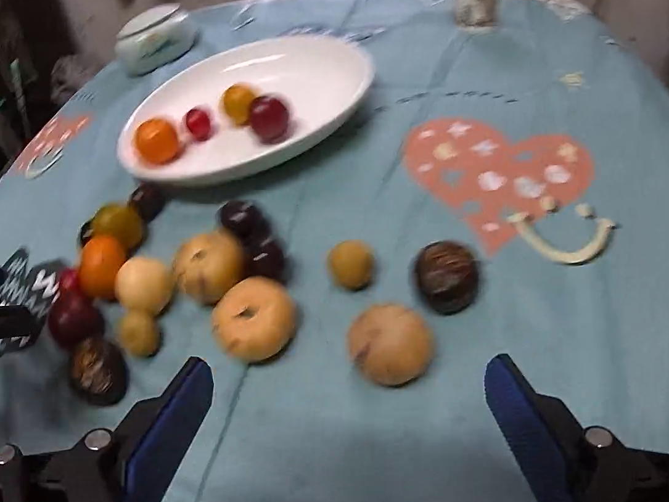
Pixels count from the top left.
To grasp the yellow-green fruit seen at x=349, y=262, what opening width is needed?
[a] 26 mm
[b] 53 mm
[a] 26 mm
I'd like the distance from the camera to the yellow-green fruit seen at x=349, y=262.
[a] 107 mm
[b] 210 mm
[b] 210 mm
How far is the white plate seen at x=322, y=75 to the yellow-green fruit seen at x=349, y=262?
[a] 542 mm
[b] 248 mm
[b] 248 mm
